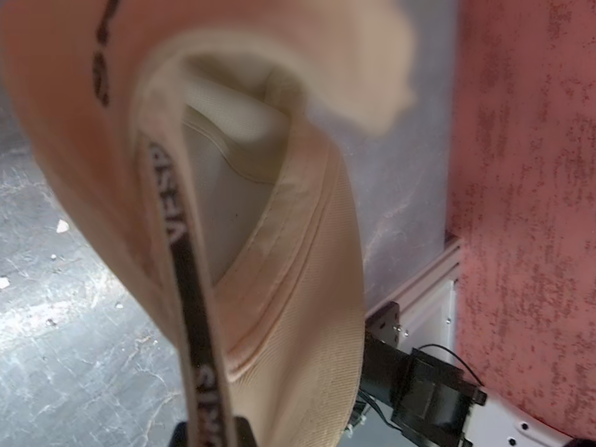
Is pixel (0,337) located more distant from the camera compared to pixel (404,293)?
No

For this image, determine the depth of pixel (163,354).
~0.363 m

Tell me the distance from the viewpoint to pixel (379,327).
~0.635 m

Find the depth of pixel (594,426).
~0.789 m

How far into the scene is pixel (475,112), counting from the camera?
~0.737 m

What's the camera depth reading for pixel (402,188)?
~0.633 m

